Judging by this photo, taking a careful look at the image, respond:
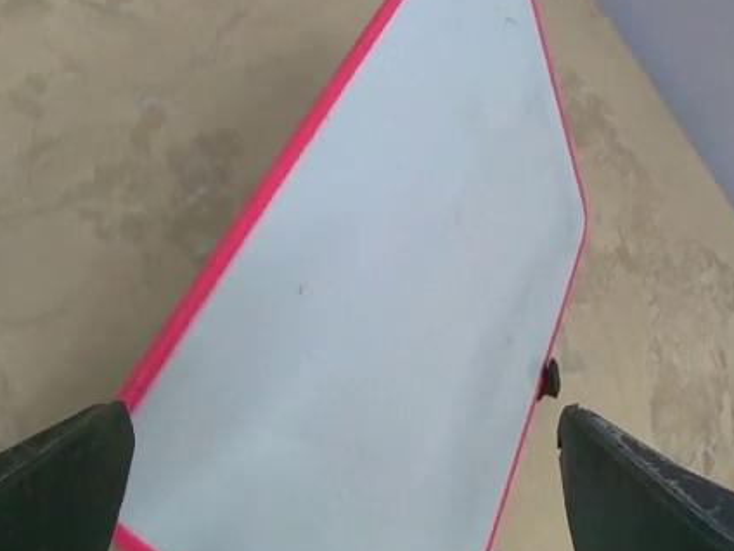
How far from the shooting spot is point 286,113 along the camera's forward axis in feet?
1.756

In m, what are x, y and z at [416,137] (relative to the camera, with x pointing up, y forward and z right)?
(0.066, 0.362, 0.024)

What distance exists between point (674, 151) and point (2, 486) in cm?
80.3

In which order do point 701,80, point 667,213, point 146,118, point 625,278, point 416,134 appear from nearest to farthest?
point 416,134 → point 146,118 → point 625,278 → point 667,213 → point 701,80

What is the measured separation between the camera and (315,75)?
563 mm

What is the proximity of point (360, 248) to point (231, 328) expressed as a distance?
0.283 ft

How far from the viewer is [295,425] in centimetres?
28.6

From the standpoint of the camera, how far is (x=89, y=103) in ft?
1.509

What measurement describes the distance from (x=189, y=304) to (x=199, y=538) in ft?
0.253

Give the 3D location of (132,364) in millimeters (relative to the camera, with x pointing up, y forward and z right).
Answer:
(-50, 414, -130)

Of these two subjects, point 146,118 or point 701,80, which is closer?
point 146,118

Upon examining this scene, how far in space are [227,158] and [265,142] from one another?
0.034 m

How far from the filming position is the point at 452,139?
0.395 metres

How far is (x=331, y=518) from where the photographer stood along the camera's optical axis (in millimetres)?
308

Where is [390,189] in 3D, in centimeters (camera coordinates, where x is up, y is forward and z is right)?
(3.9, 34.1, 1.1)

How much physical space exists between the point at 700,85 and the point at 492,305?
0.502 m

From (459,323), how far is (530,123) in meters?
0.161

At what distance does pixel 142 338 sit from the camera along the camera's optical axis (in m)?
0.422

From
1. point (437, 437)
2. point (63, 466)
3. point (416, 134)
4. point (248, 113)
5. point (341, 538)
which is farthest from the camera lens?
point (248, 113)

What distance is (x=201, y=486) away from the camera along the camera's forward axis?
0.243 meters

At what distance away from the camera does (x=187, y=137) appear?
48.7cm

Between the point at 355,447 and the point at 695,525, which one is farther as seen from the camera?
the point at 355,447
